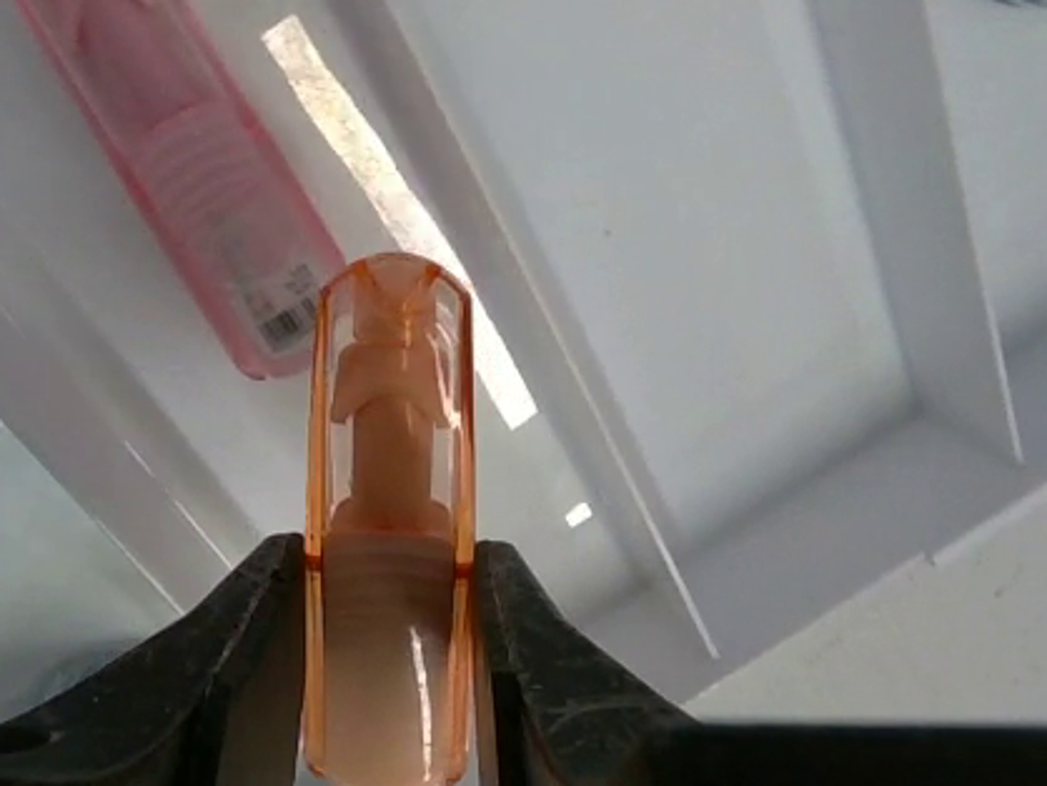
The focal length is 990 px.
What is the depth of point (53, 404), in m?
0.182
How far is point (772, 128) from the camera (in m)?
0.197
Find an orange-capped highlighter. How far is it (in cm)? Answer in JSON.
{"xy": [391, 351], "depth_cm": 14.5}
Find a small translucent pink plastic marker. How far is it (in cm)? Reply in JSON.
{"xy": [209, 178], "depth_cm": 16.1}
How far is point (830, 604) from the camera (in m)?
0.214
